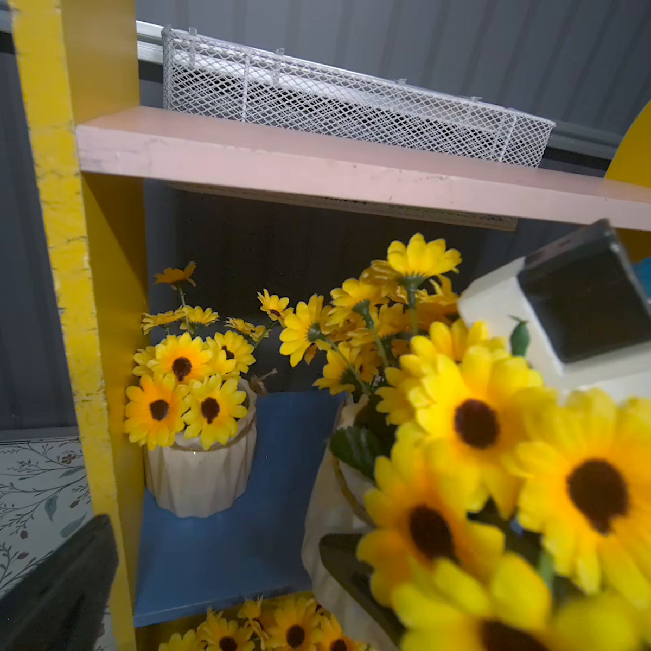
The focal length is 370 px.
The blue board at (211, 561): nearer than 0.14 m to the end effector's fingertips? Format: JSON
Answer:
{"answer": false}
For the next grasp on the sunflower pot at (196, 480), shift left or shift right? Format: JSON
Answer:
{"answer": "left"}
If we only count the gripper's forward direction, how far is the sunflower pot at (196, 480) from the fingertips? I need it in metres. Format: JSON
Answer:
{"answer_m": 0.130}
